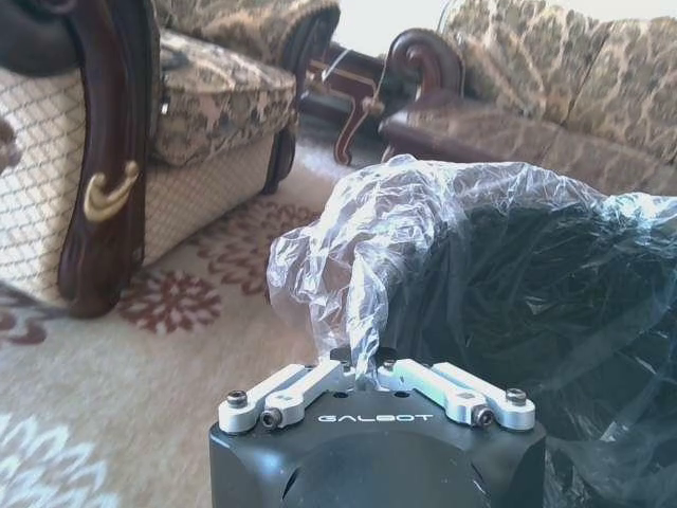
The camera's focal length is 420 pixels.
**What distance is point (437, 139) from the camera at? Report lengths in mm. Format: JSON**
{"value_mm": 618}

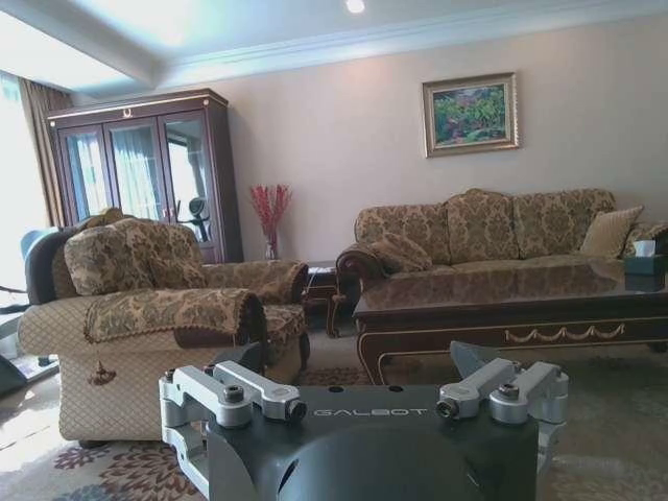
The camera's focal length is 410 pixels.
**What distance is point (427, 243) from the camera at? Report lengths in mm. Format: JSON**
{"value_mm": 3355}

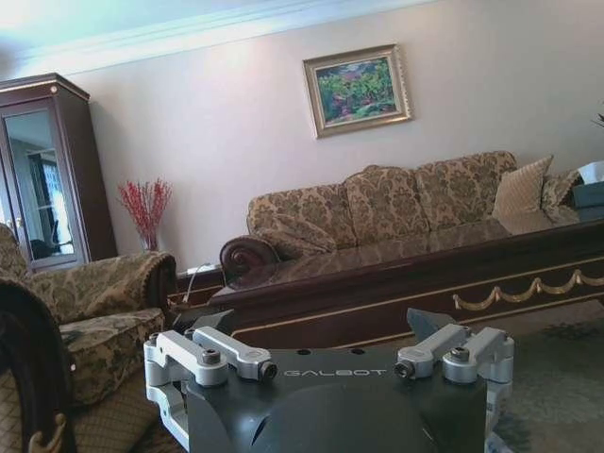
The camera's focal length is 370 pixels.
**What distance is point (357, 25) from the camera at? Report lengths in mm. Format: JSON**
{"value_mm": 3029}

